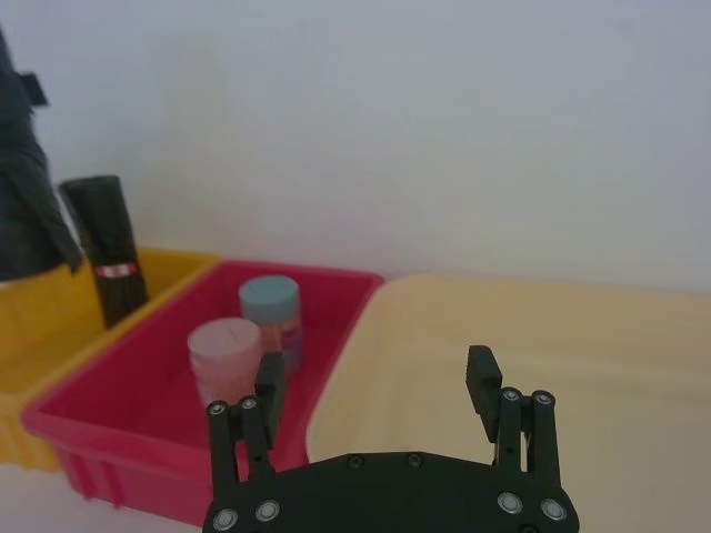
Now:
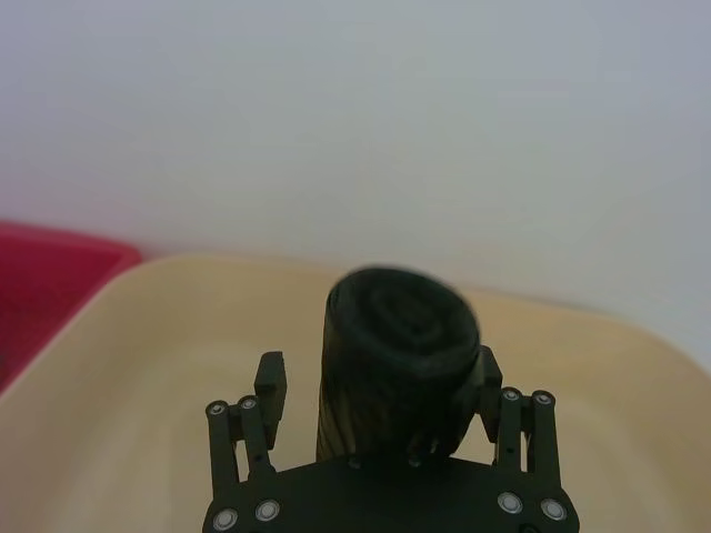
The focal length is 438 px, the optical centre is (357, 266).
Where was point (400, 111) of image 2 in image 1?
[565, 168]
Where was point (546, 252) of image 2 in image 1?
[693, 257]
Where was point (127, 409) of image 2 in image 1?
[386, 384]
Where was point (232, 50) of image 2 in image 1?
[451, 146]
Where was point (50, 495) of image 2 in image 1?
[359, 425]
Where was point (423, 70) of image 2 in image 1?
[580, 140]
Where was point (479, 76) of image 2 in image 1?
[620, 138]
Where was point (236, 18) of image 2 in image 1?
[454, 128]
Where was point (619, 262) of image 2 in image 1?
out of view
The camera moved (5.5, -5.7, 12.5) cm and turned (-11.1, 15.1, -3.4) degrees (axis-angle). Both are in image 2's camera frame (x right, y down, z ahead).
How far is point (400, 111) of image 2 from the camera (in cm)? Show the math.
In image 1: (565, 168)
Lens distortion: small
Without the rotation = (565, 168) rotated by (11.1, -15.1, 3.4) degrees = (452, 96)
Disparity in x = 452 - 400 = 52 px
Pixels from centre = 452 - 357 = 95 px
Depth = (focal length * move right - pixels from centre * move ahead) / disparity = (438 * 5.5 - 95 * 12.5) / 52 = (2409 - 1187.5) / 52 = 1221.5 / 52 = 23.5 cm
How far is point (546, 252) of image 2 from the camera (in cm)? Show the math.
In image 1: (693, 257)
Lens distortion: small
Without the rotation = (693, 257) rotated by (11.1, -15.1, 3.4) degrees = (544, 192)
Disparity in y = 192 - 252 = -60 px
Pixels from centre = 192 - 266 = -74 px
Depth = (focal length * move down - pixels from centre * move ahead) / disparity = (438 * (-5.7) - (-74) * 12.5) / (-60) = (-2496.6 - (-925)) / (-60) = -1571.6 / (-60) = 26.2 cm
